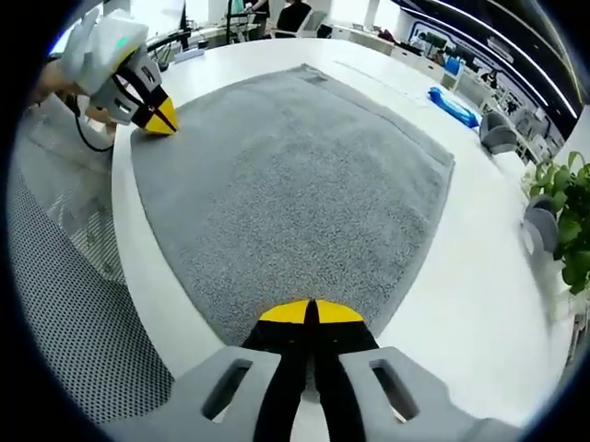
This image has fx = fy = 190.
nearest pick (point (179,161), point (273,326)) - Point (273,326)
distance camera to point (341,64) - 41.0 centimetres
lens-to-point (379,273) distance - 13.7 centimetres
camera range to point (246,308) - 11.5 centimetres
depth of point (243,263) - 13.0 centimetres
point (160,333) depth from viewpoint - 9.2 centimetres
